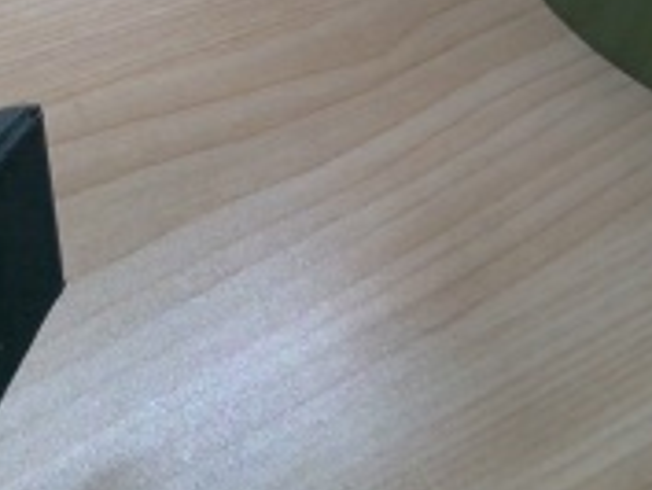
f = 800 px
point (9, 281) compared to point (119, 171), nearer: point (9, 281)
depth of point (642, 278) (cm): 17.5
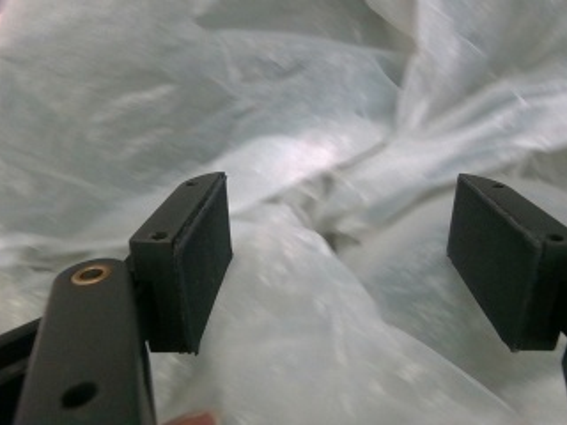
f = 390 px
point (87, 328) compared to point (192, 285), nearer: point (87, 328)
depth of point (465, 192) (cm): 9.9
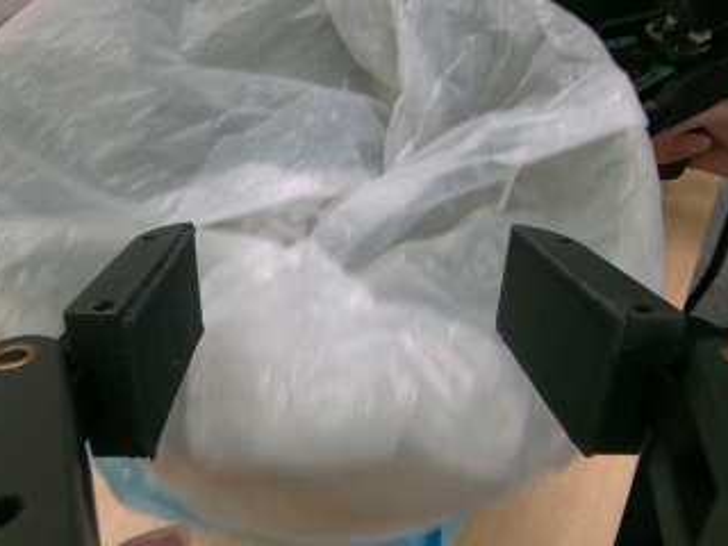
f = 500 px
point (10, 249) compared to point (613, 499), nearer: point (10, 249)
depth of point (449, 73) (cm): 19.1
